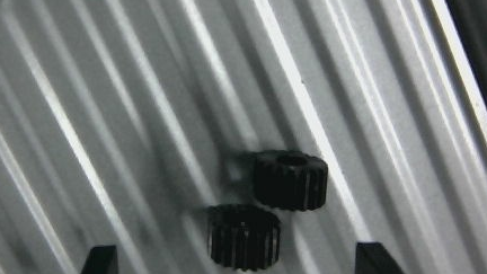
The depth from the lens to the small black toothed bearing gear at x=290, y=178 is 14.7 cm.
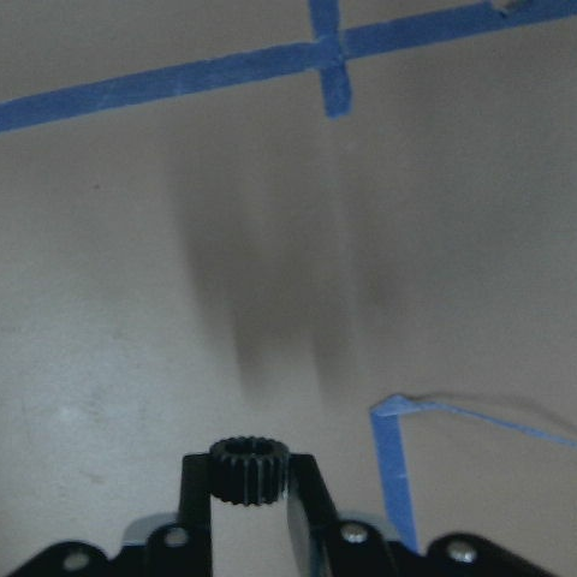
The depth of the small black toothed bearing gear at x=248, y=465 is 14.8 cm.
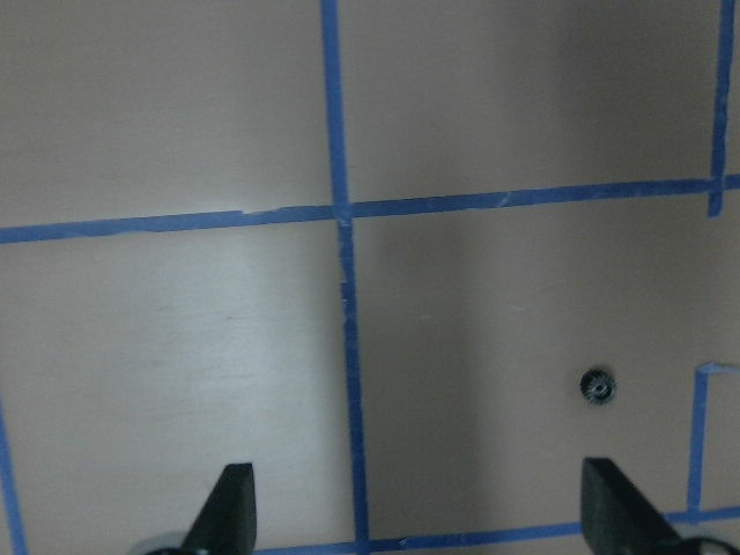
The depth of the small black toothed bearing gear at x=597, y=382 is 36.8 cm.
